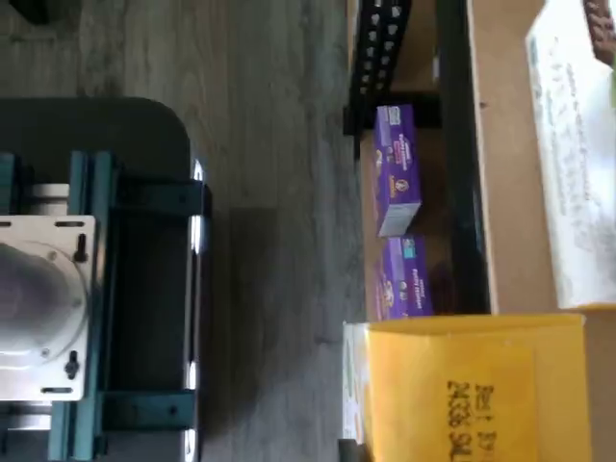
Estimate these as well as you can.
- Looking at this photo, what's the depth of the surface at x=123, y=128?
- 0.727 m.
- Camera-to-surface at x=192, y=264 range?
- 0.714 m.
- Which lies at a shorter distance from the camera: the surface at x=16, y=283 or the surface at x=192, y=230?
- The surface at x=16, y=283.
